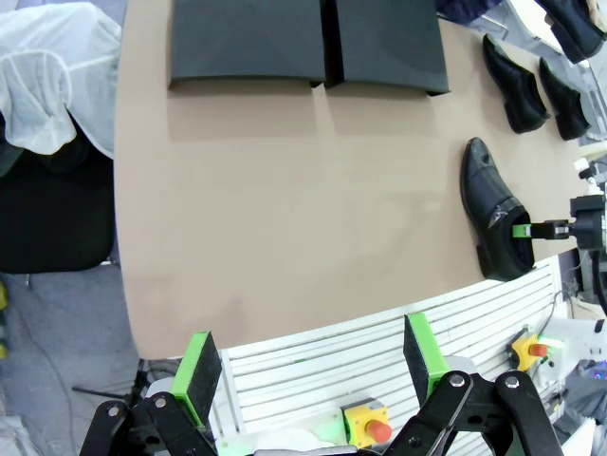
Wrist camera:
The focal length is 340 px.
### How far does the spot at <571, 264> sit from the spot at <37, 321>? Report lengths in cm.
302.3 centimeters

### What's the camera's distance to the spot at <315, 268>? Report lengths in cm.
48.0 centimeters

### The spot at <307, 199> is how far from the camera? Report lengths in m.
0.490 meters

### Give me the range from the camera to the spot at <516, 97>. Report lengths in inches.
25.1 inches

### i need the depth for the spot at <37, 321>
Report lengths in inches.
39.9 inches

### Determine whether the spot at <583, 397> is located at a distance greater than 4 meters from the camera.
No

